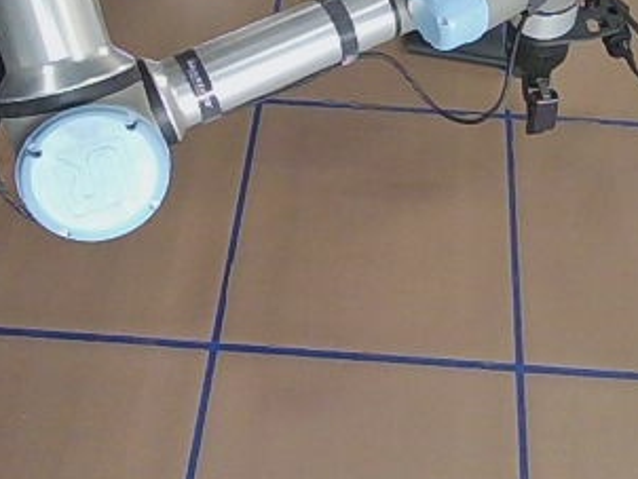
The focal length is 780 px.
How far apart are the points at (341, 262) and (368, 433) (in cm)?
23.2
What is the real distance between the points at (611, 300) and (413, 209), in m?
0.300
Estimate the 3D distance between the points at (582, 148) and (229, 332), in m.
0.592
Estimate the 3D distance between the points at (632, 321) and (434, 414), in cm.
29.8
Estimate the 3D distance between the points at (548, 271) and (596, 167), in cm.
19.7
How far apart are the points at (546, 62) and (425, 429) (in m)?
0.472
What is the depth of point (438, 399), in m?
0.985
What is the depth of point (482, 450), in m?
0.952
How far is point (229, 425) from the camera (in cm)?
96.7
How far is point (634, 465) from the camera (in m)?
0.938
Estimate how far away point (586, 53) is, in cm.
131.4
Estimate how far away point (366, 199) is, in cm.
115.2
